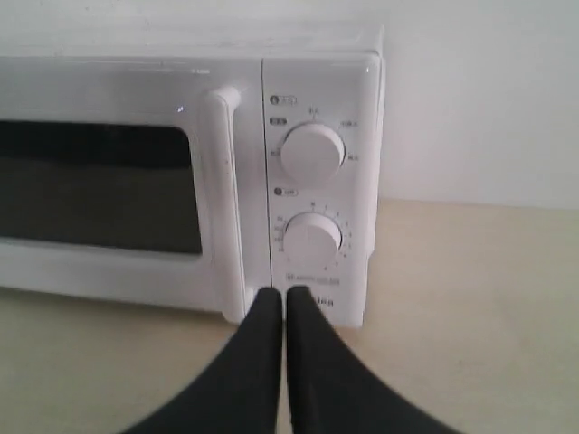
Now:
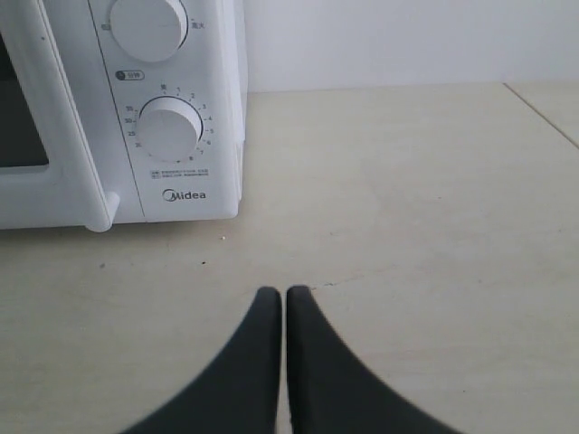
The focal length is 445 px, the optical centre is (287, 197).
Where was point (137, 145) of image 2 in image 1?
[280, 250]
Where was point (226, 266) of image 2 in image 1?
hidden
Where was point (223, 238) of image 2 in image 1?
hidden
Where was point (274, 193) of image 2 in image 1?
[397, 307]
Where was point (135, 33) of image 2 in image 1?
[298, 161]
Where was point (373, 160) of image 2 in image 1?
[506, 286]
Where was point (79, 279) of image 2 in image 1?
hidden
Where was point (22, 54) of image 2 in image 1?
[207, 172]
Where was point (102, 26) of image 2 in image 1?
[271, 153]
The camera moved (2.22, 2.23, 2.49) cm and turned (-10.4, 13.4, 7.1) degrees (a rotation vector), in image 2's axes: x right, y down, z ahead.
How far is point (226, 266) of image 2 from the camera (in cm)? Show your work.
Same point in image 1: hidden, so can't triangulate
Depth ≈ 36.8 cm
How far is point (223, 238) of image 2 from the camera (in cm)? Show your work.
Same point in image 1: hidden, so can't triangulate
Depth ≈ 39.6 cm
